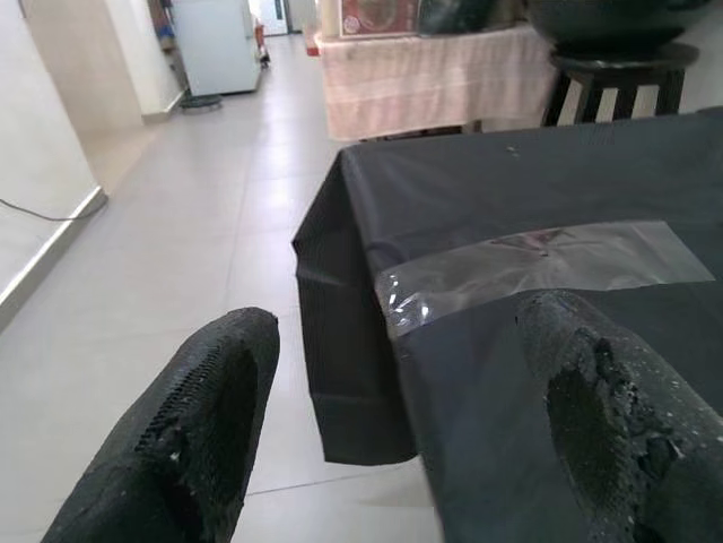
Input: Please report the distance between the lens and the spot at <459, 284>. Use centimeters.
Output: About 24.7 centimeters from the camera.
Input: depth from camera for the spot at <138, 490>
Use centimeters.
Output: Its depth is about 5.8 centimeters.
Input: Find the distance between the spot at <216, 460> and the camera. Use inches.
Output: 2.8 inches.
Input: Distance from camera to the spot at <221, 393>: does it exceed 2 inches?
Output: yes
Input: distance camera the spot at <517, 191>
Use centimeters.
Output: I'd estimate 33.3 centimeters.
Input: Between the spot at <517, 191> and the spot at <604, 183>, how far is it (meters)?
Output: About 0.065 meters, straight-line.
